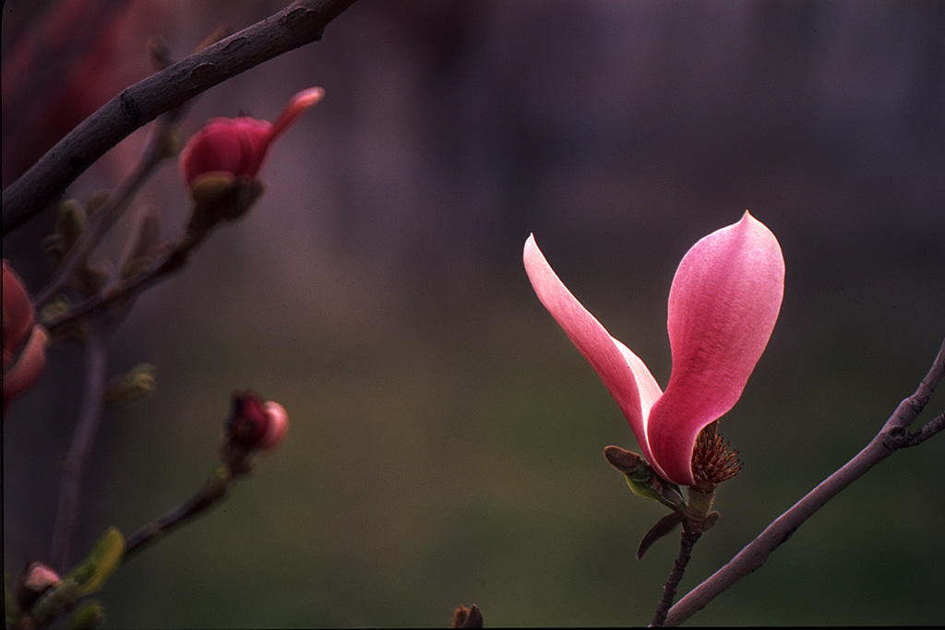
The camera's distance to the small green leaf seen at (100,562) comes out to 319 millimeters.
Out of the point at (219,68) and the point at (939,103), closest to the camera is the point at (219,68).
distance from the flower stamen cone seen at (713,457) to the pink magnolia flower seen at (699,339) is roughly 42 millimeters
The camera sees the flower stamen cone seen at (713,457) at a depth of 274 millimeters.
